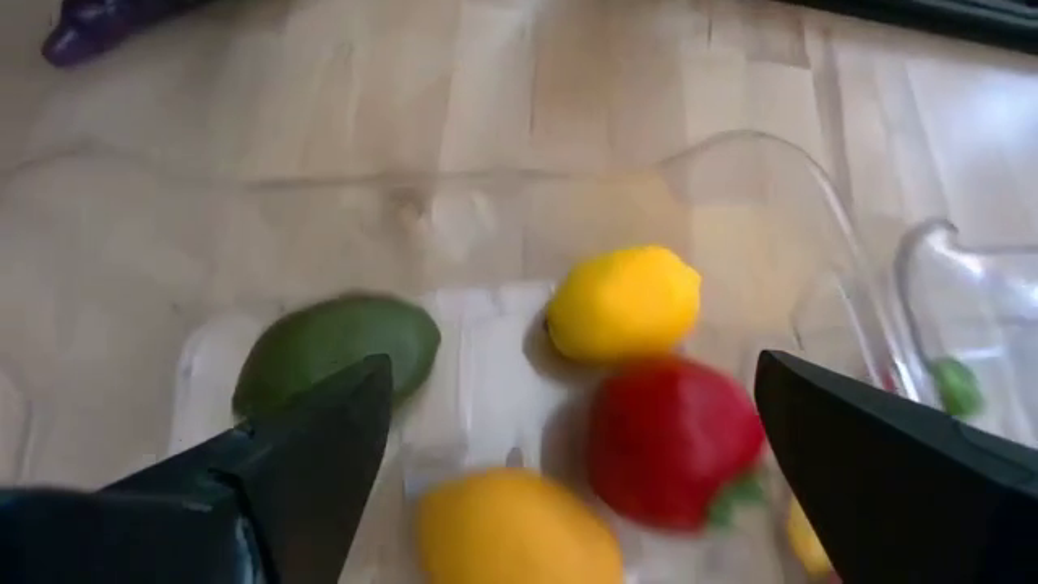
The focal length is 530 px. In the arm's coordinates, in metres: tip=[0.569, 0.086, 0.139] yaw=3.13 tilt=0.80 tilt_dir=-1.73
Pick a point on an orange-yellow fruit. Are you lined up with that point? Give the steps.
Orange-yellow fruit: pixel (503, 528)
Spot straight below the gripper: (494, 463)
Offset right in the image ≈ -0.003 m
Offset up in the image ≈ -0.026 m
Image right, in the arm's axes = (cos(yaw), sin(yaw)) = (cos(3.13), sin(3.13)) = (-1.000, 0.012)
Image up, in the arm's axes = (-sin(yaw), cos(yaw)) = (-0.012, -1.000)
Move = offset right × image right + offset up × image up = -0.003 × (-1.000, 0.012) + (-0.026) × (-0.012, -1.000) = (0.003, 0.026) m
Goal = tip + move = (0.569, 0.086) + (0.003, 0.026) = (0.572, 0.112) m
Length of the move = √(0.003² + 0.026²) = 0.026 m
Lined up (within 0.02 m)? 0.026 ≥ 0.02, so no
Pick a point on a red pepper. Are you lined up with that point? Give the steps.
Red pepper: pixel (675, 443)
Spot straight below the gripper: (494, 463)
Offset right in the image ≈ 0.055 m
Offset up in the image ≈ 0.001 m
Image right, in the arm's axes = (cos(yaw), sin(yaw)) = (cos(3.13), sin(3.13)) = (-1.000, 0.012)
Image up, in the arm's axes = (-sin(yaw), cos(yaw)) = (-0.012, -1.000)
Move = offset right × image right + offset up × image up = 0.055 × (-1.000, 0.012) + 0.001 × (-0.012, -1.000) = (-0.055, 0.000) m
Goal = tip + move = (0.569, 0.086) + (-0.055, 0.000) = (0.514, 0.086) m
Length of the move = √((-0.055)² + 0.000²) = 0.055 m
Lined up (within 0.02 m)? 0.055 ≥ 0.02, so no
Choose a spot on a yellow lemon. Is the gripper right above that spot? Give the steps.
Yellow lemon: pixel (625, 302)
Spot straight below the gripper: (494, 463)
Offset right in the image ≈ 0.044 m
Offset up in the image ≈ 0.057 m
Image right, in the arm's axes = (cos(yaw), sin(yaw)) = (cos(3.13), sin(3.13)) = (-1.000, 0.012)
Image up, in the arm's axes = (-sin(yaw), cos(yaw)) = (-0.012, -1.000)
Move = offset right × image right + offset up × image up = 0.044 × (-1.000, 0.012) + 0.057 × (-0.012, -1.000) = (-0.045, -0.056) m
Goal = tip + move = (0.569, 0.086) + (-0.045, -0.056) = (0.524, 0.030) m
Length of the move = √((-0.045)² + (-0.056)²) = 0.072 m
Lined up (within 0.02 m)? 0.072 ≥ 0.02, so no
